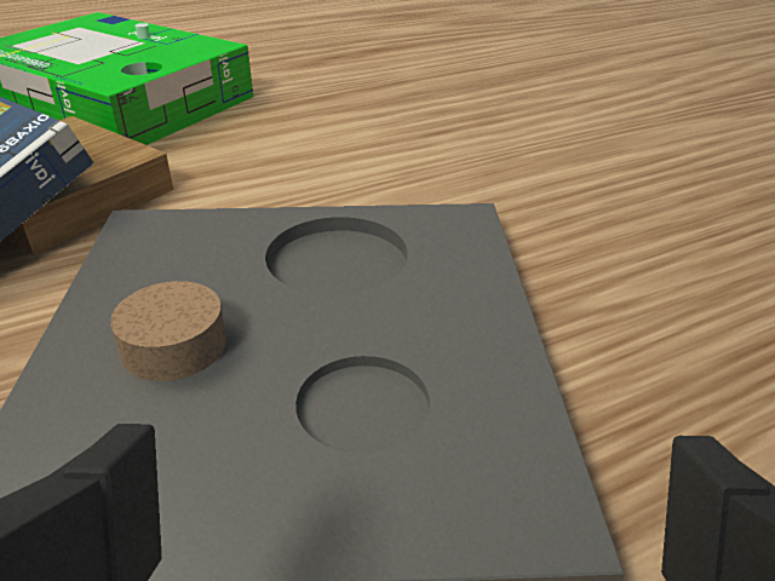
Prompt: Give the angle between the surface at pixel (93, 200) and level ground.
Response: 90°

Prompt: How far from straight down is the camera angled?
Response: 54°

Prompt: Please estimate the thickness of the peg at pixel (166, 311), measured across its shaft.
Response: 3.3 cm

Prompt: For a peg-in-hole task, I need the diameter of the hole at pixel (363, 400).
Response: 3.9 cm

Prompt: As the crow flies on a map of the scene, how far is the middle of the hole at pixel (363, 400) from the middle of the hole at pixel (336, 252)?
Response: 8.0 cm

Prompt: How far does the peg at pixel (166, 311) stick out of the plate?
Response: 1.4 cm

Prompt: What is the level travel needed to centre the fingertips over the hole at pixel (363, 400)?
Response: 7.3 cm

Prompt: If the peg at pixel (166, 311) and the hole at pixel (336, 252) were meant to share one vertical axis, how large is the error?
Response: 7.4 cm

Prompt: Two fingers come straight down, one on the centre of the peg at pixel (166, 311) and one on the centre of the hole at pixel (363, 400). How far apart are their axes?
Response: 6.6 cm

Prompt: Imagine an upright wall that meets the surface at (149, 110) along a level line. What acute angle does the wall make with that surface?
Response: 0°

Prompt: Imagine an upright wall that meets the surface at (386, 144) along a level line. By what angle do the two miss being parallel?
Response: 90°

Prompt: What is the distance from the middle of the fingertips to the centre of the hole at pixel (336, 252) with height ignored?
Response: 15.3 cm

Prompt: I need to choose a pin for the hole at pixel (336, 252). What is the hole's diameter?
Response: 5.5 cm

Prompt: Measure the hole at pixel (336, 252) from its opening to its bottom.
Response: 0.7 cm

